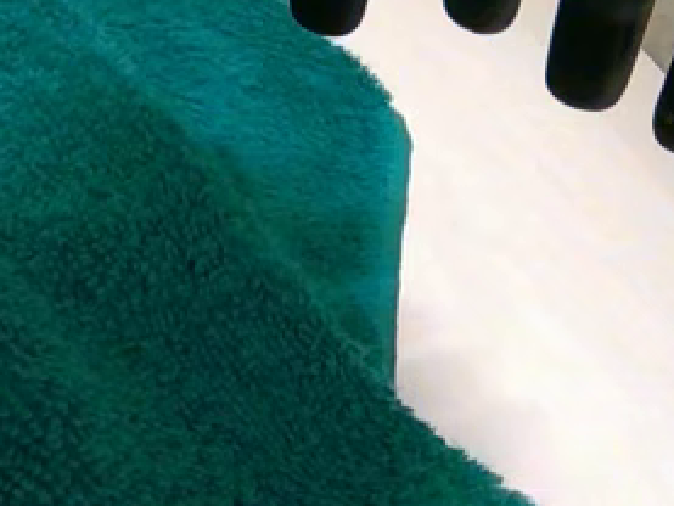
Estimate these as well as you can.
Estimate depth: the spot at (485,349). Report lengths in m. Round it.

0.32 metres

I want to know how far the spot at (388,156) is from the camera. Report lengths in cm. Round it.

24 centimetres

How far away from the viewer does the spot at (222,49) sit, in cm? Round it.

24 centimetres

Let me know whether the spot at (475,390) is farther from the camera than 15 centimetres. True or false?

True

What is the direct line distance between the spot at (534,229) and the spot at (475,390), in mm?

120 millimetres

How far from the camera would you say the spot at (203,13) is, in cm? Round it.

24 centimetres

